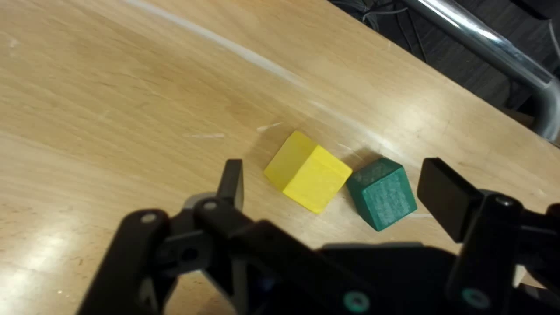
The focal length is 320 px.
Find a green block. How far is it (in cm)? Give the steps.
Location: (378, 185)
Endpoints: (367, 165), (397, 220)
Apparent size = sqrt((397 - 367)^2 + (220 - 165)^2) = 63 px
Real size: about 4.7 cm
Depth = focal length * real size / apparent size = 320 * 4.7 / 63 = 23.9 cm
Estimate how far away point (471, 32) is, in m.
0.277
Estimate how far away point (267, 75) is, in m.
0.221
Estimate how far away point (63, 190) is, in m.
0.207
